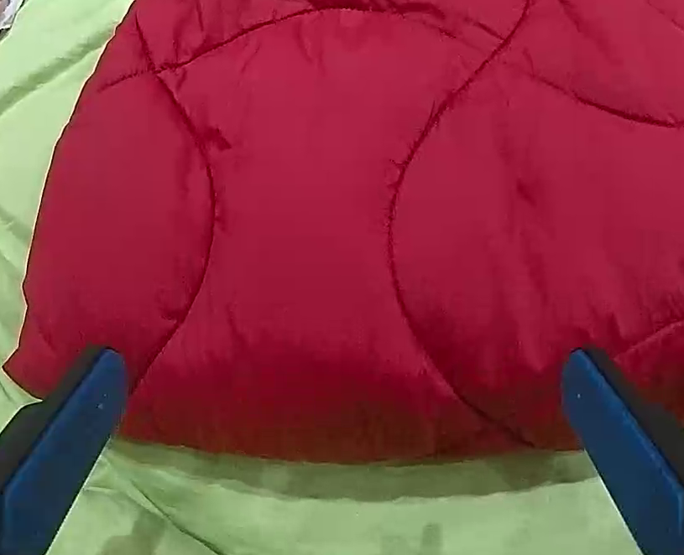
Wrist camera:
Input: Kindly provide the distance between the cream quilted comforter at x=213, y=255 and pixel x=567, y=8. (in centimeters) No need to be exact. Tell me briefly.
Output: I'd need a view that shows the cream quilted comforter, and this one doesn't.
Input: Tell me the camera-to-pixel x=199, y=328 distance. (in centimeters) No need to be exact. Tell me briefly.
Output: Pixel x=199, y=328 sits about 16cm away.
